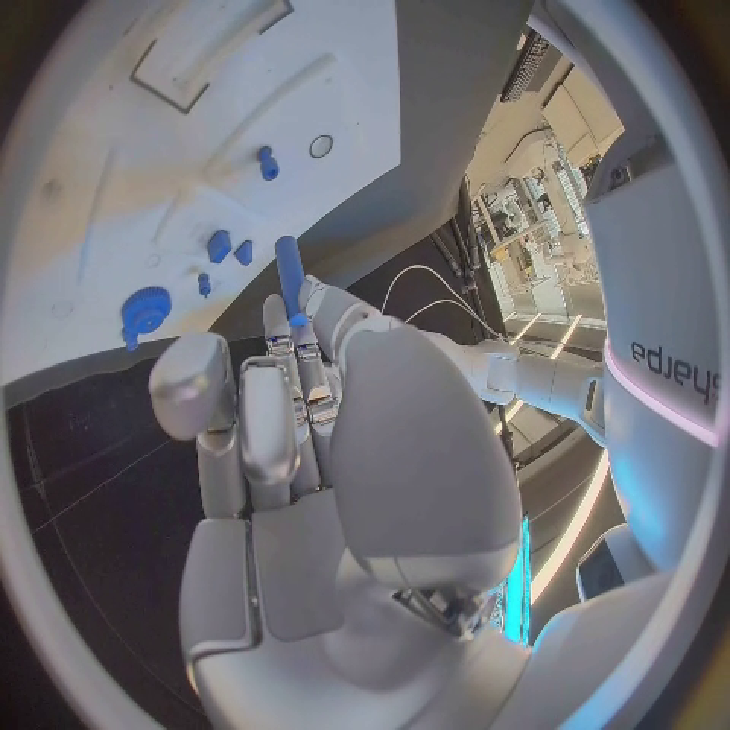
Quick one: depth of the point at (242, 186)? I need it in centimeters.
The point at (242, 186) lies at roughly 13.4 centimeters from the camera.

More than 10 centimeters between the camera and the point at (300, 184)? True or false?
true

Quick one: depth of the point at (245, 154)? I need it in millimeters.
The point at (245, 154) has a depth from the camera of 110 millimeters.

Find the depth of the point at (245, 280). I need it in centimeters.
In this image, the depth of the point at (245, 280) is roughly 28.4 centimeters.

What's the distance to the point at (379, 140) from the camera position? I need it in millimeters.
Relative to the camera, the point at (379, 140) sits at a depth of 168 millimeters.

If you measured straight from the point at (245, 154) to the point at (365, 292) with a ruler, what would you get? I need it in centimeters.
The real-world distance between the point at (245, 154) and the point at (365, 292) is approximately 59.8 centimeters.

